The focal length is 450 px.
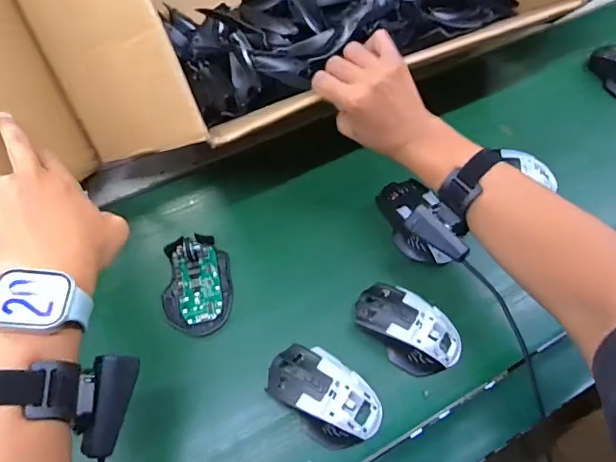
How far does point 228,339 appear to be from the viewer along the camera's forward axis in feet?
1.922

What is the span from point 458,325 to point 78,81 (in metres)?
0.526

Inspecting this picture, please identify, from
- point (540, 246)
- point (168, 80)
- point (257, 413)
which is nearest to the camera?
point (540, 246)

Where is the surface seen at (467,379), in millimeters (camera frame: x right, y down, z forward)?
(202, 189, 558)

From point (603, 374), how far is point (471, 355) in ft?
0.830

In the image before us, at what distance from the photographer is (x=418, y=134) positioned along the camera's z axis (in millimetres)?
449

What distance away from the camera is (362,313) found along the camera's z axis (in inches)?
18.54

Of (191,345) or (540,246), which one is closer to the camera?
(540,246)

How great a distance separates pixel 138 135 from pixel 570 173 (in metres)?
0.713

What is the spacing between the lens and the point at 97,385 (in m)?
0.319

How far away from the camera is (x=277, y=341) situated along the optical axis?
59.8 centimetres

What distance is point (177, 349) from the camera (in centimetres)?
56.3

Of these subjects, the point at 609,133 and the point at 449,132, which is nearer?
the point at 449,132

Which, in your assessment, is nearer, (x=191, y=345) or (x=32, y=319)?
(x=32, y=319)

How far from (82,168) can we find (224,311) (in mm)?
228

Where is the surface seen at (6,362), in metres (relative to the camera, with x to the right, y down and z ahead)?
(-0.187, 0.081, 0.279)

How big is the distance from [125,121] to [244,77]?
0.499 ft

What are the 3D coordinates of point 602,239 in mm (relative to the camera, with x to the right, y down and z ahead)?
(229, 7, 342)

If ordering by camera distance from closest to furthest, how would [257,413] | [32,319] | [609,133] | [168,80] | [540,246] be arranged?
[32,319]
[540,246]
[168,80]
[257,413]
[609,133]

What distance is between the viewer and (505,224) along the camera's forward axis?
395mm

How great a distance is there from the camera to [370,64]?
0.464 m

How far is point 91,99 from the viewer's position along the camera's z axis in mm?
486

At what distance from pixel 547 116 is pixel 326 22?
441mm
